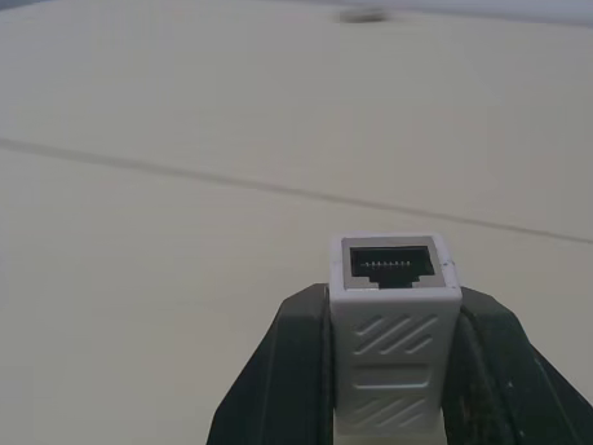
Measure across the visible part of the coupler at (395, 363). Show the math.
Actual span ≈ 3.6 cm
Edges: (395, 236), (395, 434)
Span in pixels = 434 − 236 = 198 px
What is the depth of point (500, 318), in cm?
7.6
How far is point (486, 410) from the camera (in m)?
0.065
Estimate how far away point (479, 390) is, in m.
0.068
